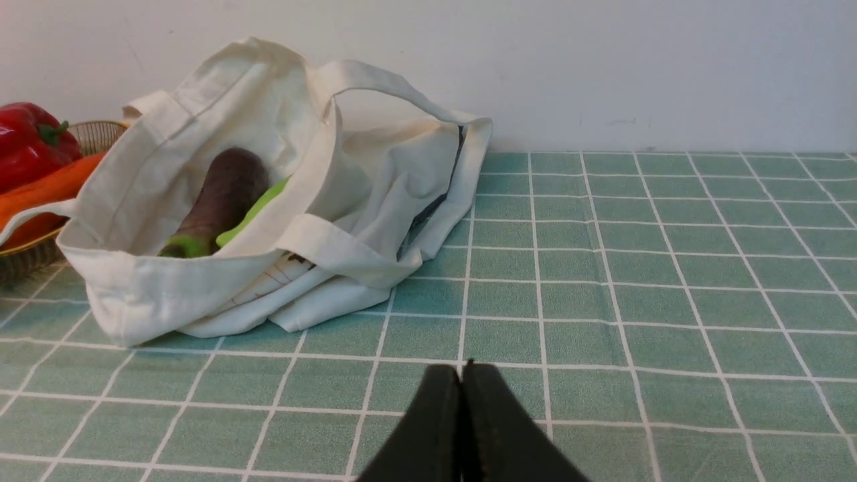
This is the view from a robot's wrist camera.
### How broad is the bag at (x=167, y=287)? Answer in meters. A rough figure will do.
0.28

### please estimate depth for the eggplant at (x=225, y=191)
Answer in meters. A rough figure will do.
0.42

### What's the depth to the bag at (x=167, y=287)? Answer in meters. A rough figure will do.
0.34

